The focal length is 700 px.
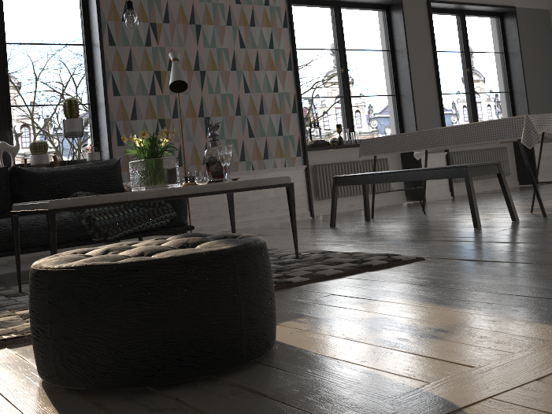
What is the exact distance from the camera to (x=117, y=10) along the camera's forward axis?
662 centimetres

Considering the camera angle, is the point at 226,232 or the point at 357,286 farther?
the point at 226,232

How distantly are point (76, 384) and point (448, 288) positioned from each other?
1.59 m

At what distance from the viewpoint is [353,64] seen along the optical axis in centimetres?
4924

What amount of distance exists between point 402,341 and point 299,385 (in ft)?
1.52

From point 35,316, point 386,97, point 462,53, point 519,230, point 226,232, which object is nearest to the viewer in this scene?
point 35,316

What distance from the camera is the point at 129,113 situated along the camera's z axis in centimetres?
668

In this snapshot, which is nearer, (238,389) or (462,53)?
(238,389)

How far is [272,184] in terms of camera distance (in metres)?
4.05

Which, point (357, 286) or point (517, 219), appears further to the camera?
point (517, 219)

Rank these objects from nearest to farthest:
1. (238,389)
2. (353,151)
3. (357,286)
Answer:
(238,389) < (357,286) < (353,151)

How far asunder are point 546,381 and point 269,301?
30.0 inches

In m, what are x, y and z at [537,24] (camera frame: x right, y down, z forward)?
(3.93, -2.75, 10.41)

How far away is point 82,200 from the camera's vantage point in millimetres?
3406

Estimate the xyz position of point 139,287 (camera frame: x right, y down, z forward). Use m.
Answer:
(-0.35, 0.20, 1.80)

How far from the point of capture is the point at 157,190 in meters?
3.64

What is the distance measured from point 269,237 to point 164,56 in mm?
2258

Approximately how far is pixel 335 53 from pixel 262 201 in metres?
2.24

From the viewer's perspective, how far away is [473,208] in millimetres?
5078

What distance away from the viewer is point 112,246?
84.3 inches

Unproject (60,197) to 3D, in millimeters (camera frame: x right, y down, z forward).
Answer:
(-1600, -66, 5131)

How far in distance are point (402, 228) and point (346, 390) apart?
4011 millimetres

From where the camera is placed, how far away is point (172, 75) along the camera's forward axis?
19.2 feet
